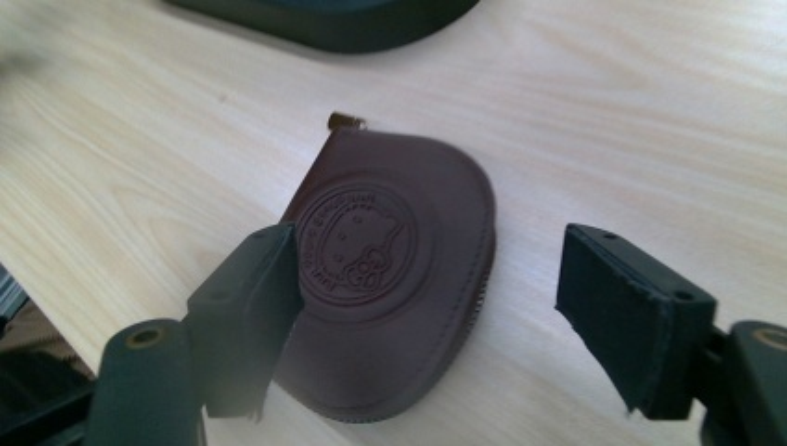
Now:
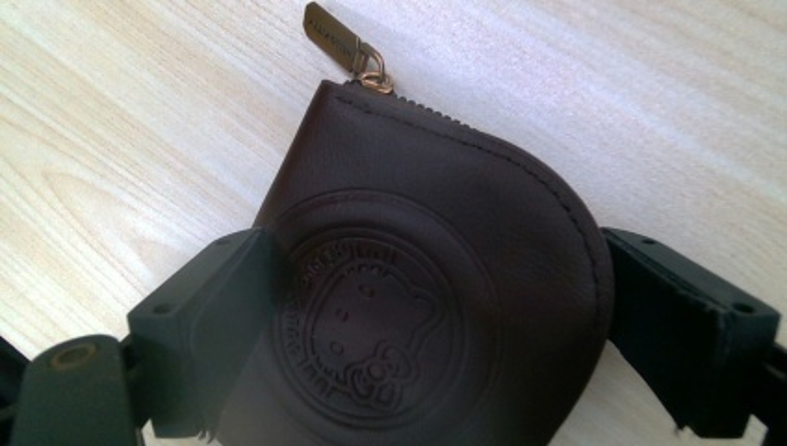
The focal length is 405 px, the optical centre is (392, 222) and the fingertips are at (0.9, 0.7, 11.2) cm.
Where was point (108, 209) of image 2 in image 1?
[185, 235]
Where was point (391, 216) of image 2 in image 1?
[371, 177]
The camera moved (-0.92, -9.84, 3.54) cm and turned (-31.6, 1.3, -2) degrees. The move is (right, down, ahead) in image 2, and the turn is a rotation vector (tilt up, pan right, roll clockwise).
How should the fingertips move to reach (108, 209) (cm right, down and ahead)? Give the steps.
In image 1: (185, 235)
Lens distortion: small
Corrected for the turn = (185, 235) rotated by (31.6, -1.3, 2) degrees = (143, -21)
Shift in y = -21 - 209 = -230 px
Pixels from centre = -21 - 222 = -243 px
Depth = (focal length · move down - pixels from centre · move ahead) / shift = (405 · (-9.84) - (-243) · 3.54) / (-230) = (-3985.2 - (-860.22)) / (-230) = -3124.98 / (-230) = 13.6 cm
Right of the camera ≈ -9.7 cm
Down from the camera ≈ -0.5 cm
Offset = (right, down, depth) - fingertips = (-9.7, -0.5, 13.6) - (0.9, 0.7, 11.2) = (-10.6, -1.2, 2.4) cm
If I closed now, would that point be between the fingertips? no
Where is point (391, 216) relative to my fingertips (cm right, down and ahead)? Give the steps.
In image 1: (371, 177)
Lens distortion: small
Corrected for the turn = (371, 177) rotated by (31.6, -1.3, 2) degrees = (362, -95)
Shift in y = -95 - 216 = -311 px
Pixels from centre = -95 - 222 = -317 px
Depth = (focal length · move down - pixels from centre · move ahead) / shift = (405 · (-9.84) - (-317) · 3.54) / (-311) = (-3985.2 - (-1122.18)) / (-311) = -2863.02 / (-311) = 9.2 cm
Right of the camera = (x - centre x) · depth / focal length = (391 - 392) · 9.2 / 405 = 0.0 cm
Down from the camera = (y - centre y) · depth / focal length = (216 - 222) · 9.2 / 405 = -0.1 cm
Offset = (right, down, depth) - fingertips = (0.0, -0.1, 9.2) - (0.9, 0.7, 11.2) = (-0.9, -0.8, -2.0) cm
If I closed now, would that point be between the fingertips? maybe
